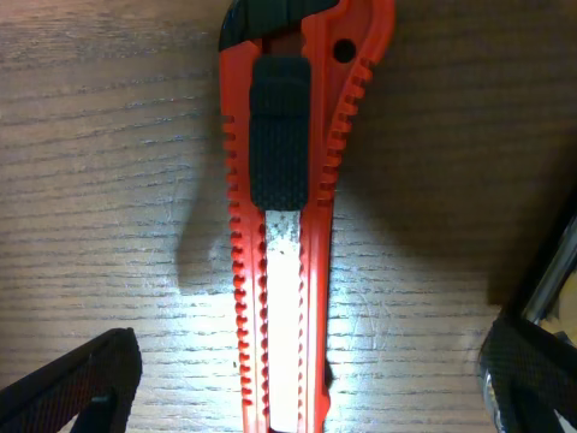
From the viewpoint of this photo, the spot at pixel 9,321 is 132 millimetres away.
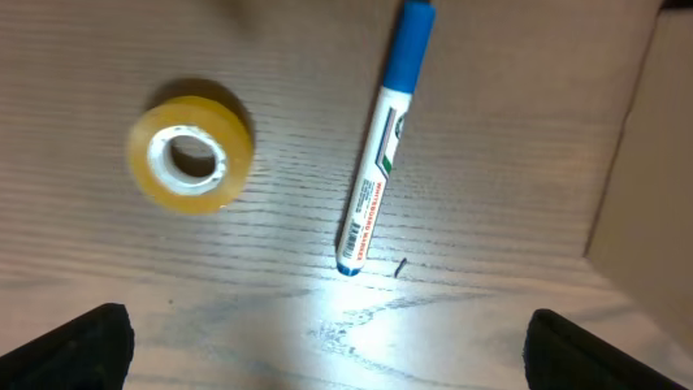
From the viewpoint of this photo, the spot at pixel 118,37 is 185 millimetres away.
